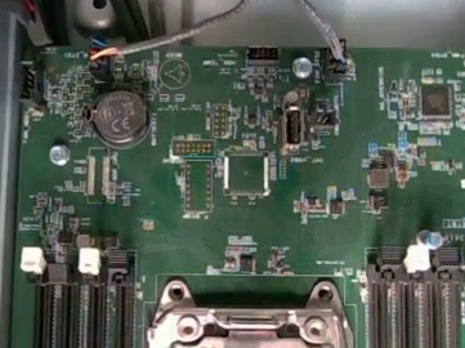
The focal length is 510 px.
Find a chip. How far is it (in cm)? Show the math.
Location: (436, 98)
Endpoints: (435, 85), (435, 117)
Apparent size = 117 - 85 = 32 px
Real size ≈ 1.3 cm
Depth = focal length * real size / apparent size = 510 * 1.3 / 32 = 20.7 cm
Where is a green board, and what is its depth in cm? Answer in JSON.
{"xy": [227, 208], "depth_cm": 19.6}
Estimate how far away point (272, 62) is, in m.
0.198
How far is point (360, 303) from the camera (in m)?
0.192
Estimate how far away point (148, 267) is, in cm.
19.5
